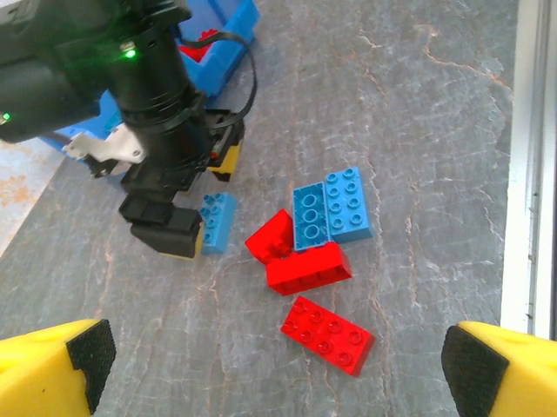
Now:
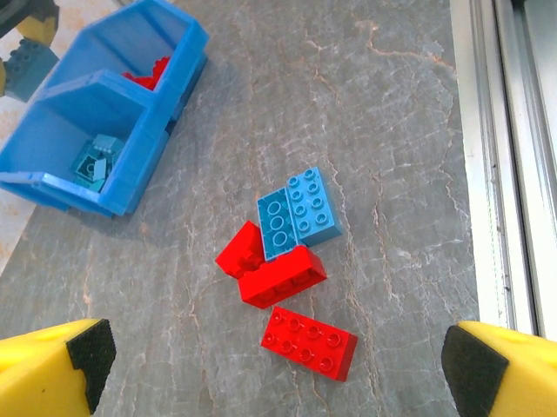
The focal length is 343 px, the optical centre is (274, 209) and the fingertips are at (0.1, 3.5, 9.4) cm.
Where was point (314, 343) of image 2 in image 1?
[335, 337]
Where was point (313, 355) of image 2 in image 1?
[332, 348]
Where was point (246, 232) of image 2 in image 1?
[279, 220]
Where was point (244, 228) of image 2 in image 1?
[277, 216]
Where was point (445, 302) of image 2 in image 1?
[467, 319]
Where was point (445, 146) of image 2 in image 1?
[489, 167]
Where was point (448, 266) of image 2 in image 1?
[476, 285]
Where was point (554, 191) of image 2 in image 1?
out of view
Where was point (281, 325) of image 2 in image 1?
[303, 314]
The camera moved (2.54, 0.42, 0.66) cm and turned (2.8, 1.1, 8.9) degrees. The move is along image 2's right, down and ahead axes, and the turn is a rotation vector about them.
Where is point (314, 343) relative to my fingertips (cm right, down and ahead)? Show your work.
Same point in image 1: (335, 337)
Lens distortion: small
Without the rotation = (335, 337) rotated by (-2.8, -1.1, -8.9) degrees = (350, 345)
Parallax in x = 350 - 314 = 36 px
Pixels from centre = 350 - 274 = 76 px
Depth = (focal length · move right - pixels from centre · move ahead) / parallax = (343 · 2.54 - 76 · 0.66) / 36 = (871.22 - 50.16) / 36 = 821.06 / 36 = 22.8 cm
Right of the camera = (x - centre x) · depth / focal length = (314 - 274) · 22.8 / 343 = 2.7 cm
Down from the camera = (y - centre y) · depth / focal length = (343 - 209) · 22.8 / 343 = 8.9 cm
Offset = (right, down, depth) - fingertips = (2.7, 8.9, 22.8) - (0.1, 3.5, 9.4) = (2.6, 5.4, 13.4) cm
Would closing now pinch that exact spot? no
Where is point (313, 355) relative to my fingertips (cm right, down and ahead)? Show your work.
Same point in image 1: (332, 348)
Lens distortion: small
Without the rotation = (332, 348) rotated by (-2.8, -1.1, -8.9) degrees = (349, 357)
Parallax in x = 349 - 313 = 36 px
Pixels from centre = 349 - 274 = 75 px
Depth = (focal length · move right - pixels from centre · move ahead) / parallax = (343 · 2.54 - 75 · 0.66) / 36 = (871.22 - 49.5) / 36 = 821.72 / 36 = 22.8 cm
Right of the camera = (x - centre x) · depth / focal length = (313 - 274) · 22.8 / 343 = 2.6 cm
Down from the camera = (y - centre y) · depth / focal length = (355 - 209) · 22.8 / 343 = 9.7 cm
Offset = (right, down, depth) - fingertips = (2.6, 9.7, 22.8) - (0.1, 3.5, 9.4) = (2.5, 6.2, 13.4) cm
Would closing now pinch that exact spot? no
